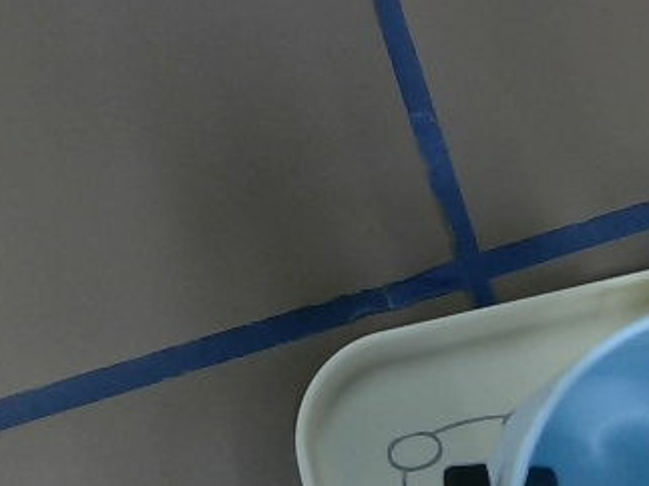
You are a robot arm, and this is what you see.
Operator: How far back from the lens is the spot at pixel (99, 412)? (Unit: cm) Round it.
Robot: 32
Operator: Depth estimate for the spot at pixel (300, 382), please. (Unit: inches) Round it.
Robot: 13
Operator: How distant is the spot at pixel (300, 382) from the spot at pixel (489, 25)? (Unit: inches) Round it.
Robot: 6
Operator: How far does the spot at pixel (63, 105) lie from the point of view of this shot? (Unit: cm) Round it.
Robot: 33
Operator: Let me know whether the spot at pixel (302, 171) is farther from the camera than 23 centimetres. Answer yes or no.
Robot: Yes
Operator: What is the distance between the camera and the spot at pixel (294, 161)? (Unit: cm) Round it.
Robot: 33
